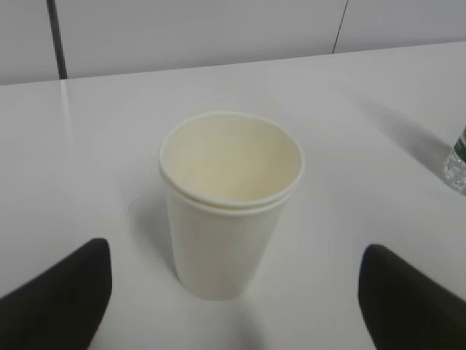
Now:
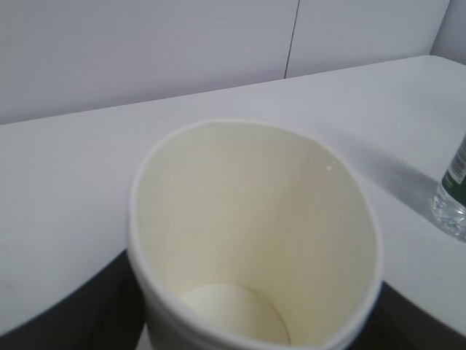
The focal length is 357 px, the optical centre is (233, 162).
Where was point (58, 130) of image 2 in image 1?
[143, 84]
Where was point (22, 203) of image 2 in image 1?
[123, 132]
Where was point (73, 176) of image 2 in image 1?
[156, 118]
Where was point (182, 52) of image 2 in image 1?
[243, 26]
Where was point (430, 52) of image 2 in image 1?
out of view
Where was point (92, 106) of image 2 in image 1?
[167, 68]
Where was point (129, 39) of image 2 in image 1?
[202, 12]
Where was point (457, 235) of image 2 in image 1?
[460, 191]
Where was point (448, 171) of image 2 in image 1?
[460, 138]
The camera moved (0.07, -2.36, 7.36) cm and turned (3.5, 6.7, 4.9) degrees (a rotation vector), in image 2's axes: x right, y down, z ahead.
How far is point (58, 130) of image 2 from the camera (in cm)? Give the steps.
In image 1: (143, 84)
Lens distortion: small
With the camera's turn undone = (143, 84) rotated by (-3.5, -6.7, -4.9) degrees = (93, 114)
Parallax in x = 93 - 58 = 35 px
Pixels from centre = 93 - 233 = -140 px
Depth = (focal length · move right - pixels from centre · move ahead) / parallax = (357 · 0.07 - (-140) · 7.36) / 35 = (24.99 - (-1030.4)) / 35 = 1055.39 / 35 = 30.2 cm
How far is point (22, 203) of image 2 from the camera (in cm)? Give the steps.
In image 1: (123, 132)
Lens distortion: small
With the camera's turn undone = (123, 132) rotated by (-3.5, -6.7, -4.9) degrees = (74, 165)
Parallax in x = 74 - 22 = 52 px
Pixels from centre = 74 - 233 = -159 px
Depth = (focal length · move right - pixels from centre · move ahead) / parallax = (357 · 0.07 - (-159) · 7.36) / 52 = (24.99 - (-1170.24)) / 52 = 1195.23 / 52 = 23.0 cm
